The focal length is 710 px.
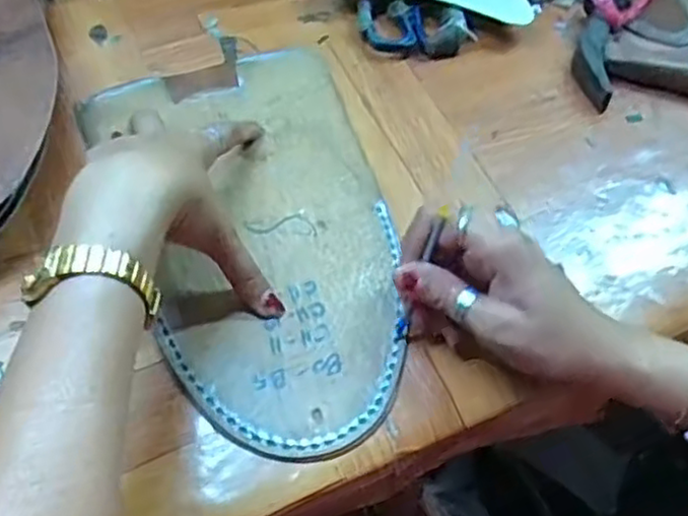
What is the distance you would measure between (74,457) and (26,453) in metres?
0.016

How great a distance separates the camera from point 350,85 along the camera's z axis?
0.525 metres

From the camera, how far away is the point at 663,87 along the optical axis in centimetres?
52.9

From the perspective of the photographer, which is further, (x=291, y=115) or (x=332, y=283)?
(x=291, y=115)

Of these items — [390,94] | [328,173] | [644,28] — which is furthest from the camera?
[644,28]

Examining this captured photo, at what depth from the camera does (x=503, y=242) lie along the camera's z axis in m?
0.357

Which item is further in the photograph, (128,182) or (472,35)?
(472,35)

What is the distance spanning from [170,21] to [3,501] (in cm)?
40.9

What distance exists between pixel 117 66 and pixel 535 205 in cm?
31.7

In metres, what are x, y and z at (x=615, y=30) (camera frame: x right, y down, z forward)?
(0.221, -0.184, 0.579)

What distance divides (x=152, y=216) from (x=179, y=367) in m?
0.108

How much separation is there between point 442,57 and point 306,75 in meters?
0.109

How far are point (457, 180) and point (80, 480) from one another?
310 mm

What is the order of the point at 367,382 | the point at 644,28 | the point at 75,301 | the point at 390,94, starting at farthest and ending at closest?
1. the point at 644,28
2. the point at 390,94
3. the point at 367,382
4. the point at 75,301

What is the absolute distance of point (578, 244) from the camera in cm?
45.3

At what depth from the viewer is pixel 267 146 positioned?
1.585 ft

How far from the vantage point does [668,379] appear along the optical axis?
348 mm

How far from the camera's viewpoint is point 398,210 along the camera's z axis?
458 millimetres

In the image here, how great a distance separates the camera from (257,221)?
17.54 inches

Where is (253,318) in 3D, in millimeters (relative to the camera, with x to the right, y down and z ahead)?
(-52, 34, 407)

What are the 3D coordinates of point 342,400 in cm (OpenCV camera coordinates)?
(-0.1, 7.7, 38.2)

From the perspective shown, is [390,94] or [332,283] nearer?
[332,283]

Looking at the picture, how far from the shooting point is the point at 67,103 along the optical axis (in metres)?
0.498
